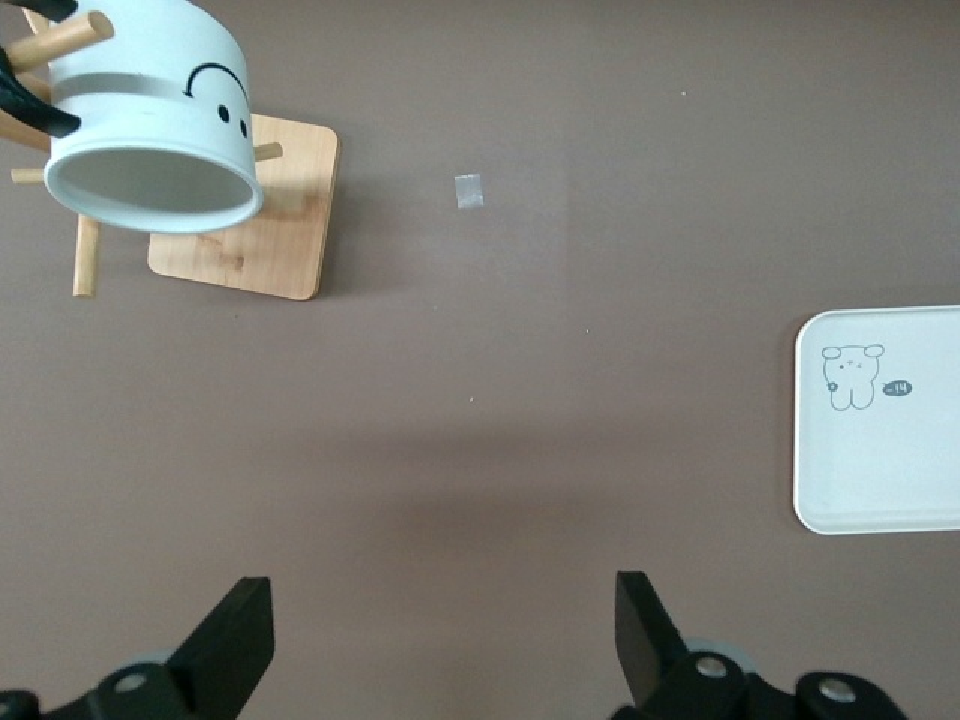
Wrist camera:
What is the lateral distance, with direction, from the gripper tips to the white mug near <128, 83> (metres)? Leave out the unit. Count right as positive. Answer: -0.148
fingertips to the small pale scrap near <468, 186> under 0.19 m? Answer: No
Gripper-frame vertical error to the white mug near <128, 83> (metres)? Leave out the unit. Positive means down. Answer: -0.179
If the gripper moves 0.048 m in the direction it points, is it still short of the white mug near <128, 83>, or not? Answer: Yes
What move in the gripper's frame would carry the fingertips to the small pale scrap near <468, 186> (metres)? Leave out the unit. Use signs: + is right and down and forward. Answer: -0.005, -0.196, 0.397
